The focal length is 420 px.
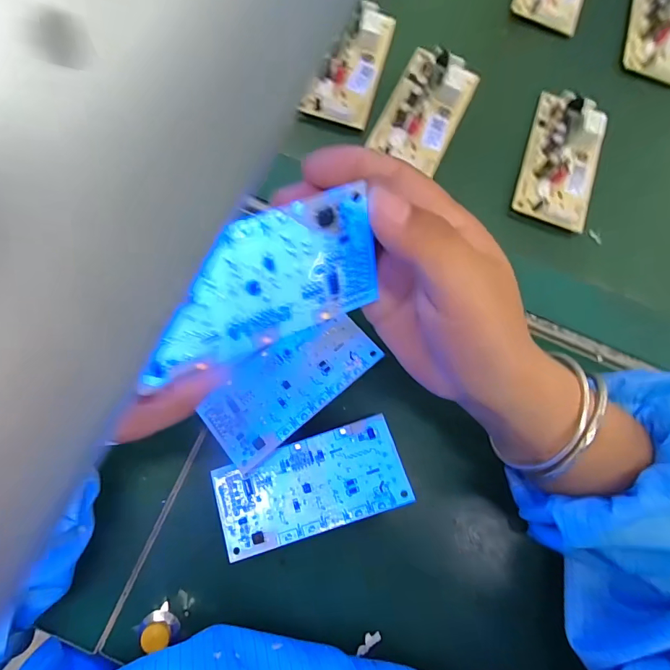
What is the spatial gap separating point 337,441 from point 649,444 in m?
0.159

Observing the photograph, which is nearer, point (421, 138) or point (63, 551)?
point (63, 551)

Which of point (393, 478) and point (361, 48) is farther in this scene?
point (361, 48)

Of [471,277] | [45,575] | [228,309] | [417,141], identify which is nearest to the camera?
[471,277]

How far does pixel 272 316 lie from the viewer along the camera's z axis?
0.182m

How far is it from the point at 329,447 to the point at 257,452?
0.148 ft

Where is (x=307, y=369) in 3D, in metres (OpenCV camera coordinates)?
(-0.018, 0.023, 0.264)

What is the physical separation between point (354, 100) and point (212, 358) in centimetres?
26.1

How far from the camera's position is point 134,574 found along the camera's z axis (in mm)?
242

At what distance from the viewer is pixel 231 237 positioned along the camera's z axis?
159 mm

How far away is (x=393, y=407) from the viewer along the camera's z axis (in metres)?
0.302

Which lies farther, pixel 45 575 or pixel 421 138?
pixel 421 138

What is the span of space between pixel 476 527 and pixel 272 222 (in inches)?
9.63

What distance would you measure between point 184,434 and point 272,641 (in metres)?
0.132

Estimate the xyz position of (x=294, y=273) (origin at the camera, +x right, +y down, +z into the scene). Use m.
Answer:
(-0.018, -0.025, 0.178)

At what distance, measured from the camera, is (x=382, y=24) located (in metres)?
0.358

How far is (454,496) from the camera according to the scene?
29.0 cm

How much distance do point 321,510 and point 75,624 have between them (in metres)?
0.163

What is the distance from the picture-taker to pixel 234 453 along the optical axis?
25.1cm

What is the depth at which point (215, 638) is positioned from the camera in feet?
0.659

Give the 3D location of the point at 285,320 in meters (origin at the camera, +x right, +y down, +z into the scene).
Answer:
(-0.023, -0.006, 0.185)

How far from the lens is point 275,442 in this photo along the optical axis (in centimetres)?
25.1

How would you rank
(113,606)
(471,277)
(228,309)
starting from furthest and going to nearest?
(113,606) → (228,309) → (471,277)
